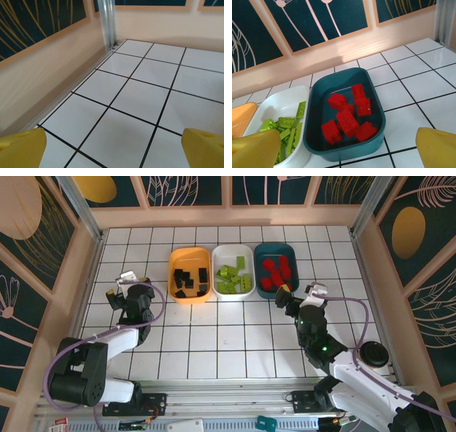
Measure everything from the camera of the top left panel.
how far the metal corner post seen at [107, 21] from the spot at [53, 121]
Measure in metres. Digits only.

0.371

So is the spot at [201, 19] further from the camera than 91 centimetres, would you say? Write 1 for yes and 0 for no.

0

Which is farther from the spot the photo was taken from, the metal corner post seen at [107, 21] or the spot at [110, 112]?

metal corner post seen at [107, 21]

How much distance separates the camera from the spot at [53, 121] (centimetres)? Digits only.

27.4

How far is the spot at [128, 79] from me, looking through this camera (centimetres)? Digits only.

34.3

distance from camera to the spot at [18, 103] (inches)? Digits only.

11.9

